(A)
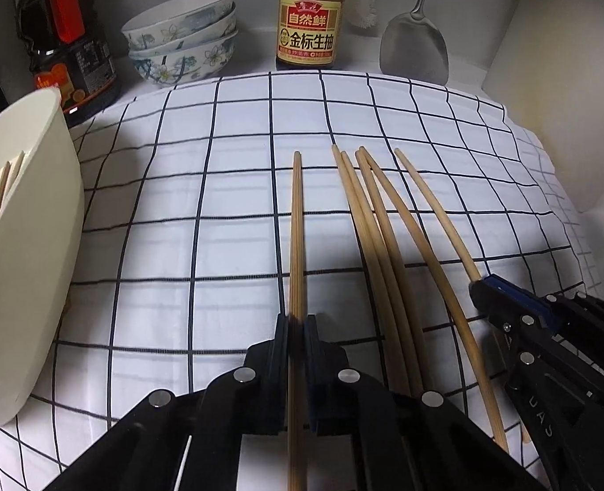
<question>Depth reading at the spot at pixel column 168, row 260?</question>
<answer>14.0 cm</answer>
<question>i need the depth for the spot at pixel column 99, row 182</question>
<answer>16.5 cm</answer>
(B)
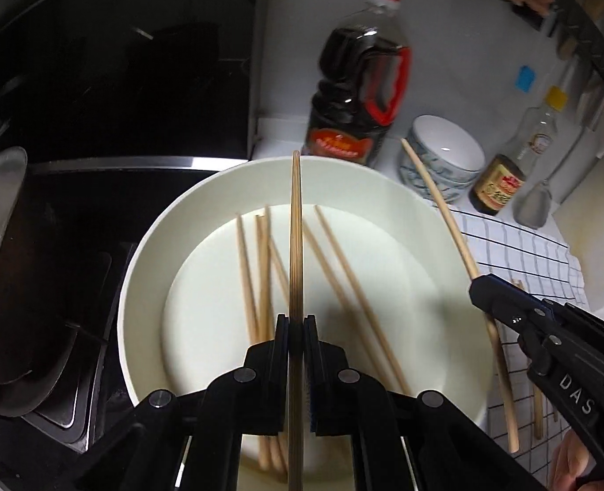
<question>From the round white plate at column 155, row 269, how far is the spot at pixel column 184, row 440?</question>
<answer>15.8 cm</answer>
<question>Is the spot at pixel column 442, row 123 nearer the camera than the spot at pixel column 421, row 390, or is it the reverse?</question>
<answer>the spot at pixel column 421, row 390</answer>
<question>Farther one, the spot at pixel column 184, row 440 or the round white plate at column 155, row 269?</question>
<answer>the round white plate at column 155, row 269</answer>
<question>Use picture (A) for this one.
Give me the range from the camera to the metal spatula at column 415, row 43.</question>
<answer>21.6 cm</answer>
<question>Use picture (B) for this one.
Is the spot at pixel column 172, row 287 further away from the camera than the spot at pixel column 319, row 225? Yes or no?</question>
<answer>no</answer>
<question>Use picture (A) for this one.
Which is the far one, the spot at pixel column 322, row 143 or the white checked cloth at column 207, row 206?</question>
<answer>the spot at pixel column 322, row 143</answer>
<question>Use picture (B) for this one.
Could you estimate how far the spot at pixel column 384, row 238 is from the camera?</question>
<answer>28.4 cm</answer>
